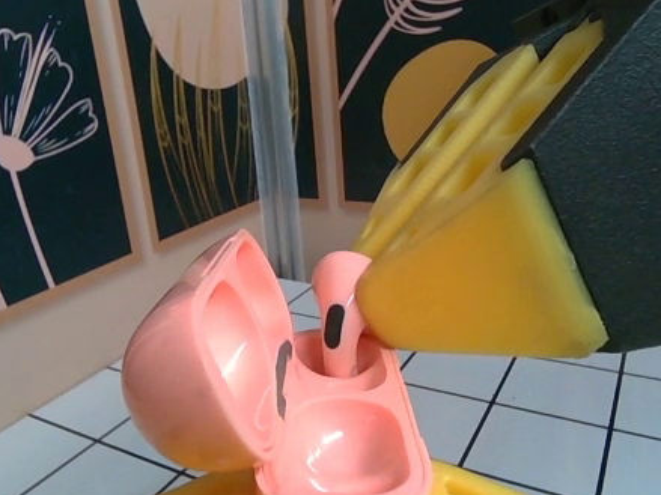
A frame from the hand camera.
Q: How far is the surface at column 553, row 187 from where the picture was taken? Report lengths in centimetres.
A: 8.8 centimetres
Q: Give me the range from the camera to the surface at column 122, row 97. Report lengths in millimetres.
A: 643 millimetres
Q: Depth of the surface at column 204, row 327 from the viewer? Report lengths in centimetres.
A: 7.5 centimetres
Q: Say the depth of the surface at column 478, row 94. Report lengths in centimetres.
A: 13.6 centimetres
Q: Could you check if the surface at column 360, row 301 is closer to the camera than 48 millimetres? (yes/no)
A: no
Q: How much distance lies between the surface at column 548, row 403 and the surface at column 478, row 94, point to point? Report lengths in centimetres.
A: 46.7 centimetres
